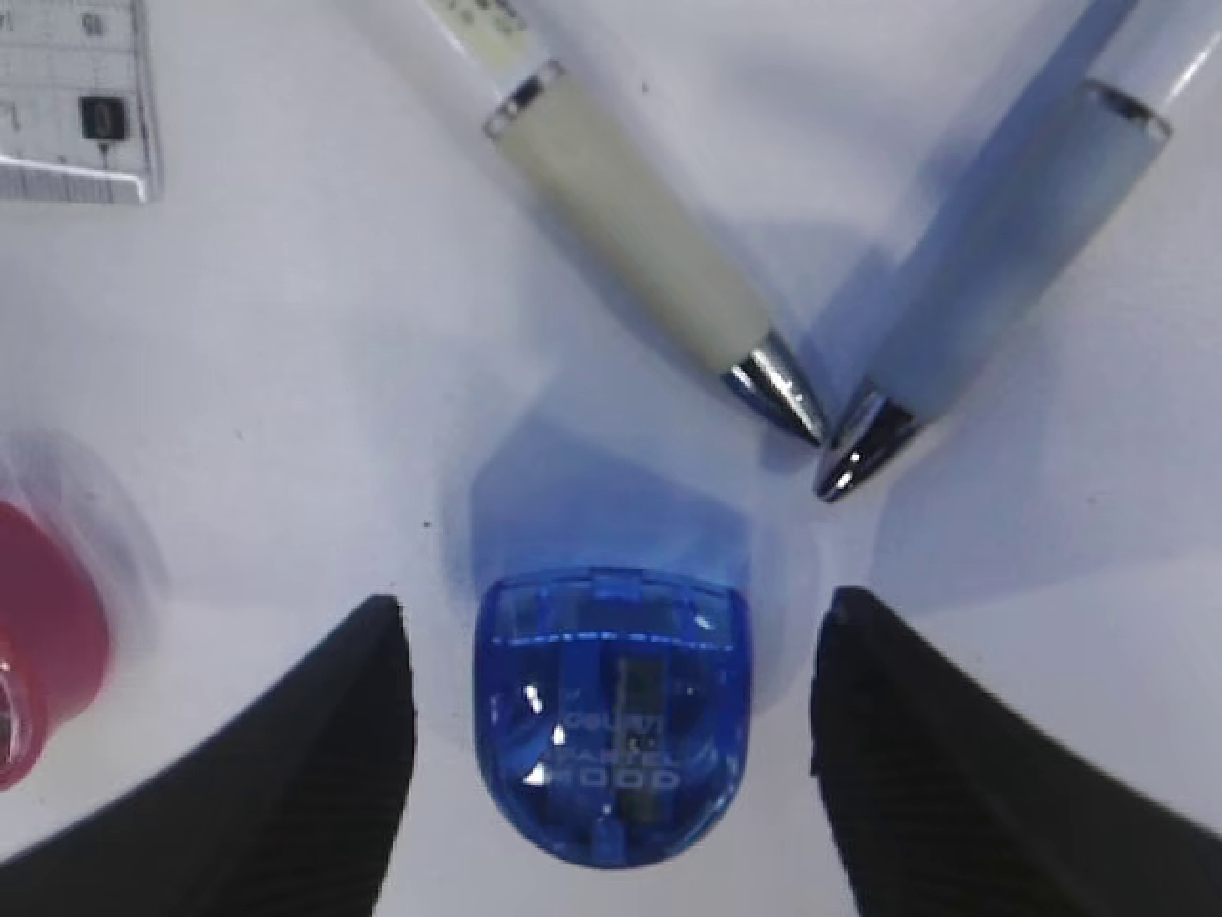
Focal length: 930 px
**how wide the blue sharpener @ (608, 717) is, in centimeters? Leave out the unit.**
3.6

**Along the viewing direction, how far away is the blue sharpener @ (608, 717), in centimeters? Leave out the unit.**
12.1

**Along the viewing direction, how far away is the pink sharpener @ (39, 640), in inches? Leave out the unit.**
5.0

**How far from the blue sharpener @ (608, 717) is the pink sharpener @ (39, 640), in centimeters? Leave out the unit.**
7.7

